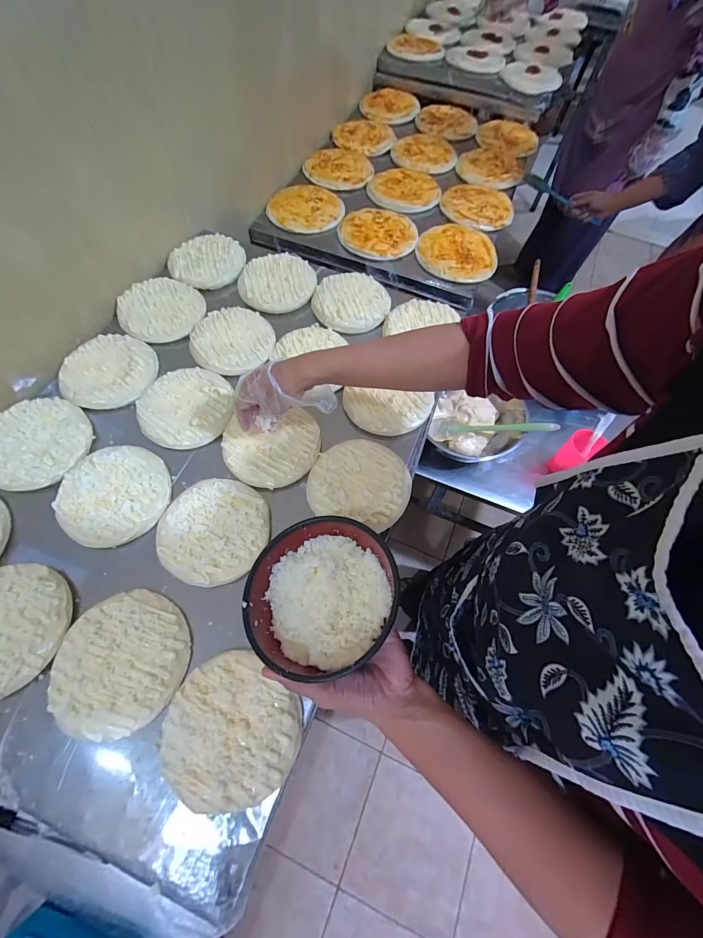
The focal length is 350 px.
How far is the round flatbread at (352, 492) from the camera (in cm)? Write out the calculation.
Edge pixels: (306, 486), (411, 486)
Real span ≈ 15.2 cm
Span in the image = 411 − 306 = 105 px
Depth = focal length × real span ÷ span in the image = 350 × 15.2 ÷ 105 = 50.7 cm
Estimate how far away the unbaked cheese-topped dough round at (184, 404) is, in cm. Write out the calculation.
Edge pixels: (135, 407), (233, 407)
Real span ≈ 15.8 cm
Span in the image = 233 − 135 = 98 px
Depth = focal length × real span ÷ span in the image = 350 × 15.8 ÷ 98 = 56.4 cm
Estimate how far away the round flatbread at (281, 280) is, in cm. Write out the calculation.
Edge pixels: (237, 283), (317, 283)
Real span ≈ 15.7 cm
Span in the image = 317 − 237 = 80 px
Depth = focal length × real span ÷ span in the image = 350 × 15.7 ÷ 80 = 68.7 cm
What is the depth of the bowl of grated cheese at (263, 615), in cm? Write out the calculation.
Edge pixels: (317, 517), (317, 683)
Real span ≈ 15.9 cm
Span in the image = 683 − 517 = 166 px
Depth = focal length × real span ÷ span in the image = 350 × 15.9 ÷ 166 = 33.5 cm
